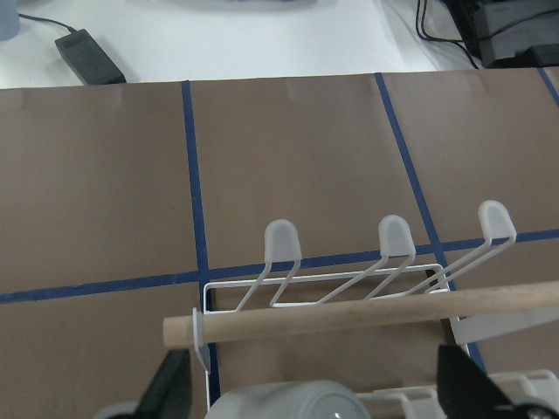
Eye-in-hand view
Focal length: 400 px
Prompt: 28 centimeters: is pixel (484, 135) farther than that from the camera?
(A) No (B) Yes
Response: B

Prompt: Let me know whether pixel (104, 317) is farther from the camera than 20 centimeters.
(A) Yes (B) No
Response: A

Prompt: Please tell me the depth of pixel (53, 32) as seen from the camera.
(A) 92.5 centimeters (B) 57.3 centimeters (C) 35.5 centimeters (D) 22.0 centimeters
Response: B

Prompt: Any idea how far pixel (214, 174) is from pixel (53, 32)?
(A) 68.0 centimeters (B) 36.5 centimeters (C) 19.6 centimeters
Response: B

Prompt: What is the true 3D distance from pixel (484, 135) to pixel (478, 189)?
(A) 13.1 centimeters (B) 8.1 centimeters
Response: B

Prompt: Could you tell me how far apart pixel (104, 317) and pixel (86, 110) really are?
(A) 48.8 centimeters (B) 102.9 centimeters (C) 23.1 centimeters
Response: C

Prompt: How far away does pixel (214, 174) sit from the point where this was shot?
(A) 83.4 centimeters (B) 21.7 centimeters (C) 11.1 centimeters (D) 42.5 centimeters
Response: D

